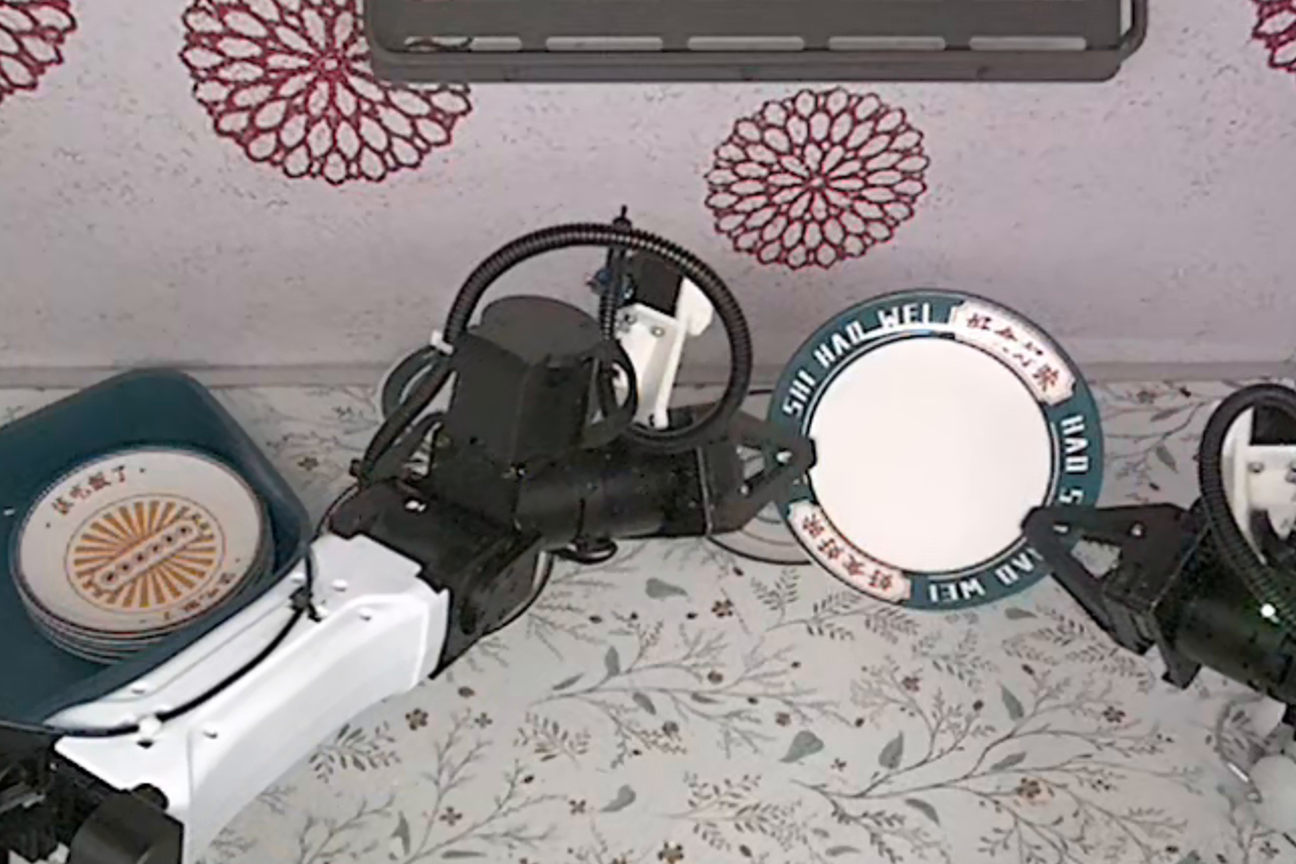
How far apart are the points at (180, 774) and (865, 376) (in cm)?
47.1
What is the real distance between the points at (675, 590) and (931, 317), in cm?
34.3
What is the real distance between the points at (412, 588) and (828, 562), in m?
0.27
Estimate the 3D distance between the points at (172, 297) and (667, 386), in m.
0.59
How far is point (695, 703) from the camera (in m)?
1.04
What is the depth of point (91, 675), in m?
0.99
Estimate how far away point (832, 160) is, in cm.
114.4
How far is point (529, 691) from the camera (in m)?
1.05
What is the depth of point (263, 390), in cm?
124.2
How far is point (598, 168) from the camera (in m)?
1.15
